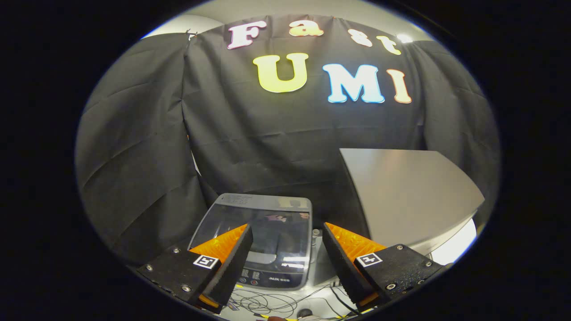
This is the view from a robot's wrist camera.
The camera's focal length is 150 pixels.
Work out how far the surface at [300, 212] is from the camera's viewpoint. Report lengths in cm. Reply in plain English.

The surface at [300, 212] appears at a camera distance of 45.5 cm.

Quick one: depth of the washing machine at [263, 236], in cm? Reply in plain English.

The z-distance from the camera to the washing machine at [263, 236] is 37.4 cm.

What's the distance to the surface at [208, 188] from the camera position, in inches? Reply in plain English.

The depth of the surface at [208, 188] is 33.4 in.

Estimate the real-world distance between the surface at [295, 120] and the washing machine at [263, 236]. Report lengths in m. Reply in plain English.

As the crow flies, the surface at [295, 120] to the washing machine at [263, 236] is 0.695 m.

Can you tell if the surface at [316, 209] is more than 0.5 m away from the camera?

yes

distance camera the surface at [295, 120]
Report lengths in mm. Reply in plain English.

Seen from the camera, the surface at [295, 120] lies at a depth of 802 mm.

